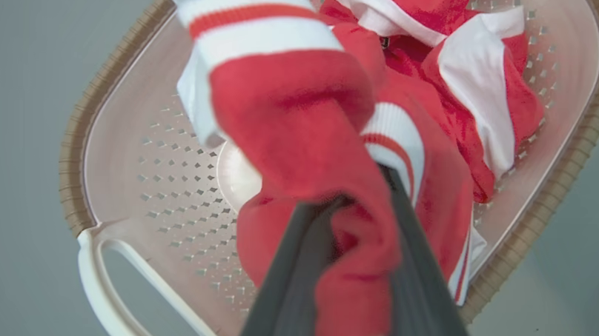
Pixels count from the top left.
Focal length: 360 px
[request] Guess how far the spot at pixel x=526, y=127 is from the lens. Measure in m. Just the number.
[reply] 0.213
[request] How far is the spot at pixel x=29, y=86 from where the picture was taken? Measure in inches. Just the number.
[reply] 16.9
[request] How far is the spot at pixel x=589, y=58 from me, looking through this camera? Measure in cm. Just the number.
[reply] 18.4
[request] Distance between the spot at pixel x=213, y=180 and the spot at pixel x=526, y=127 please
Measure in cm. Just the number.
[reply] 23.6
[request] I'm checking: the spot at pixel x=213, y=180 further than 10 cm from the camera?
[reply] Yes
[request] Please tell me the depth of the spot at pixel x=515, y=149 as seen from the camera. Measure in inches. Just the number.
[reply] 8.4
